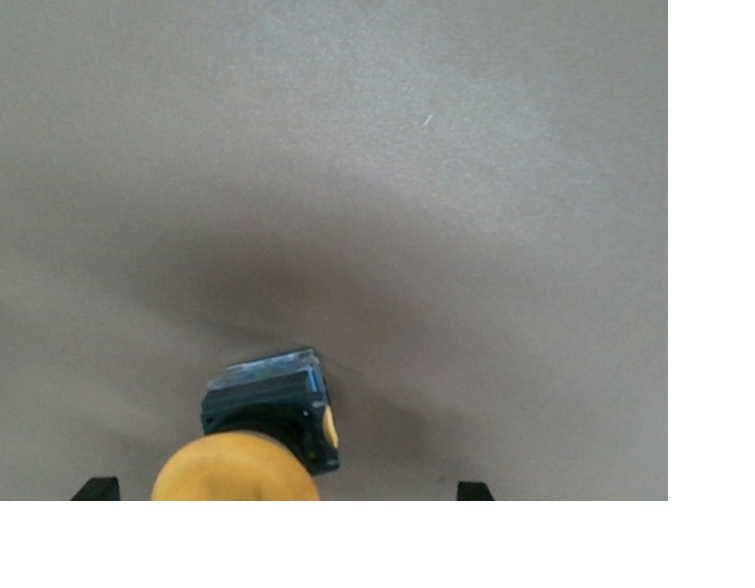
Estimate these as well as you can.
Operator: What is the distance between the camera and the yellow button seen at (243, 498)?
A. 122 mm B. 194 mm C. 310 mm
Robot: A
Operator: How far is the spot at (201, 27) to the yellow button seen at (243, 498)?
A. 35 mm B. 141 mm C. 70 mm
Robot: B
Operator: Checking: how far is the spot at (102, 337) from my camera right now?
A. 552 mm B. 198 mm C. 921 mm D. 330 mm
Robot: B
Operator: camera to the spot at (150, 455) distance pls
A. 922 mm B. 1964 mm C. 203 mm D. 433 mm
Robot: C
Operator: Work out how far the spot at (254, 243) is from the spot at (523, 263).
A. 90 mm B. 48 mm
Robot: A
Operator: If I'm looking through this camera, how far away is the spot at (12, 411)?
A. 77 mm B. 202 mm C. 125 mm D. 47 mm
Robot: B
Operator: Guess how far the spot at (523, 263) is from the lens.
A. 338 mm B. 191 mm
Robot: B
